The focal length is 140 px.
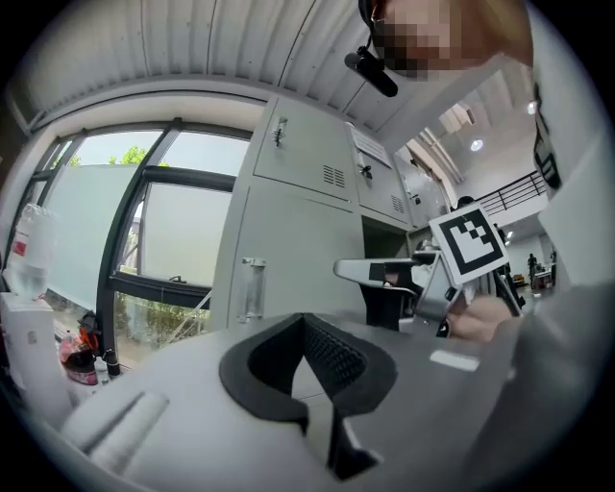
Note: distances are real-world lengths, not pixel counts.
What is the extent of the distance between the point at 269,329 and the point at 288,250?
0.19m

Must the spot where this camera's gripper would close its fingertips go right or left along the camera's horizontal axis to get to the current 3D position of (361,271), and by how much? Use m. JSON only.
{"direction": "right", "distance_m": 0.056}

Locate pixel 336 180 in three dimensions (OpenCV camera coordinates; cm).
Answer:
(8.5, -17.7, 37.7)

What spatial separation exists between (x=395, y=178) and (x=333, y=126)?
0.34 m

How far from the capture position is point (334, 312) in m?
0.27

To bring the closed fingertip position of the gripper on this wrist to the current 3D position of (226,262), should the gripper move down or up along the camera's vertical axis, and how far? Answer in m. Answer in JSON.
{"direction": "up", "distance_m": 0.022}

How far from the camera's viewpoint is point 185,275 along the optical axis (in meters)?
0.86

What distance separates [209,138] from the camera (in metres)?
1.09

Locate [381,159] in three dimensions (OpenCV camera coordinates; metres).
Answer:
(0.330, -0.370, 0.536)

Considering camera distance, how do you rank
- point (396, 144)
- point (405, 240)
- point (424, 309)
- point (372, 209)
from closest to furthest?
point (424, 309), point (372, 209), point (405, 240), point (396, 144)

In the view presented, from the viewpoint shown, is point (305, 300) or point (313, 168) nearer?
point (305, 300)

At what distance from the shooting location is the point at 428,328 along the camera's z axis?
0.10 metres

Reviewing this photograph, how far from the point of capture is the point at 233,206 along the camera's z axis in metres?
0.25

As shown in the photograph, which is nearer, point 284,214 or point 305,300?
point 305,300

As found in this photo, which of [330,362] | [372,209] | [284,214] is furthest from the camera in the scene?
[372,209]

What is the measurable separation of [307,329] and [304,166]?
359mm

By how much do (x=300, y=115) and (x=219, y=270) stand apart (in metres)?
0.55

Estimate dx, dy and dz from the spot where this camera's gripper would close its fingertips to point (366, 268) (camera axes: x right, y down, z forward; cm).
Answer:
(6.0, -2.5, 4.5)

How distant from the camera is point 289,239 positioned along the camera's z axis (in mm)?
277

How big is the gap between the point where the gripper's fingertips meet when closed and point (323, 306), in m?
0.17

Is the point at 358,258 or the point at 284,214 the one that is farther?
the point at 358,258

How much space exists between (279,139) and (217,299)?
38.2 centimetres

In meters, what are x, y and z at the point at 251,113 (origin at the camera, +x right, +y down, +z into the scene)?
(-0.511, -1.216, 1.032)

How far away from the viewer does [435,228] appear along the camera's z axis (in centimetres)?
10.7

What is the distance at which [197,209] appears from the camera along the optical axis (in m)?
0.97

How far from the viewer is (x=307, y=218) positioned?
1.002 feet

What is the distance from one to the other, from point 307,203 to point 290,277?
0.17m
